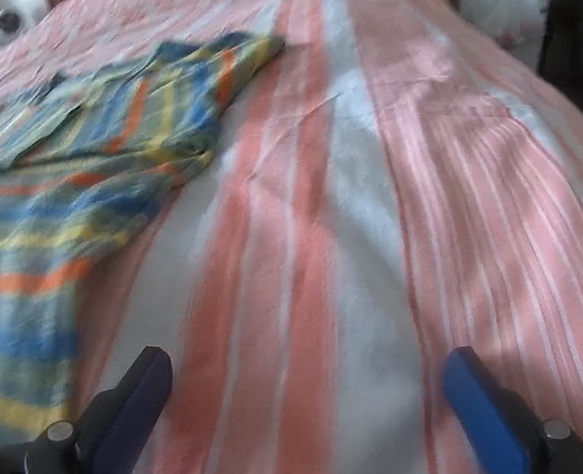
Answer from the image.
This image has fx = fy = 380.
- How far away does the surface at (569, 247) sit from the point where this was shot?
- 12.5 cm
- What's the distance to the surface at (169, 85) from the camera position?
- 28.8 cm
- Which object has the greater depth, the surface at (411, 178) or the surface at (511, 449)?
- The surface at (411, 178)
- How much distance separates the camera from the surface at (484, 15)?
- 117.5 cm
- Which lies at the greater depth: the surface at (570, 181) or the surface at (454, 402)?
- The surface at (570, 181)
- What distance separates the surface at (570, 181) from the surface at (411, 178)?
- 8.4 cm
